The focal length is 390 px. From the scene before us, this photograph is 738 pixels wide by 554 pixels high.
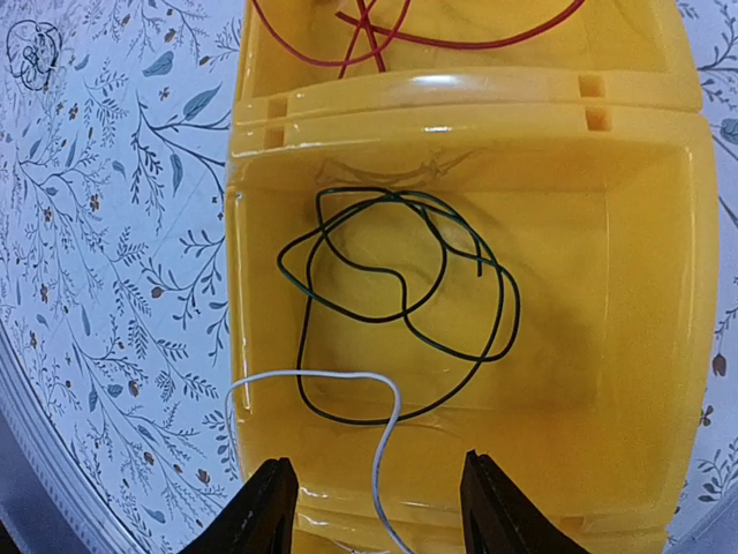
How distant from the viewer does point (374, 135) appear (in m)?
0.10

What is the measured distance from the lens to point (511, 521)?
0.202ft

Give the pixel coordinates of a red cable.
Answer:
(432, 43)

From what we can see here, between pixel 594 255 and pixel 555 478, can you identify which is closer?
pixel 555 478

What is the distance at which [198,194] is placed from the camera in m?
0.21

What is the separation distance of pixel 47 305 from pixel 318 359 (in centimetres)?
28.8

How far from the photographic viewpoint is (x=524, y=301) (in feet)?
0.53

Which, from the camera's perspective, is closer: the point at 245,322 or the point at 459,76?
the point at 459,76

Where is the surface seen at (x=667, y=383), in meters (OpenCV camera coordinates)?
(0.082, 0.030, 0.084)

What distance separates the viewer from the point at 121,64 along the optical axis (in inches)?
9.40

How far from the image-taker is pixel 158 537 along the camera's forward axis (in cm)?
25.1

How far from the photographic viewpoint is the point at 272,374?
0.537 feet

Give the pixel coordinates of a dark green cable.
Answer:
[398, 299]

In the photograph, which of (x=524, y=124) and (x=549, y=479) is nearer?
(x=524, y=124)

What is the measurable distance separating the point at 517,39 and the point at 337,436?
19.5 cm

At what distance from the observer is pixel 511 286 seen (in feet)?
0.53

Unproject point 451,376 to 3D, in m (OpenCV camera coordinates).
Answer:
(0.036, 0.046, 0.171)

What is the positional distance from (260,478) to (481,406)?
0.12 m

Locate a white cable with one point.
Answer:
(376,470)

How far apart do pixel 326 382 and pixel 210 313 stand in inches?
3.20
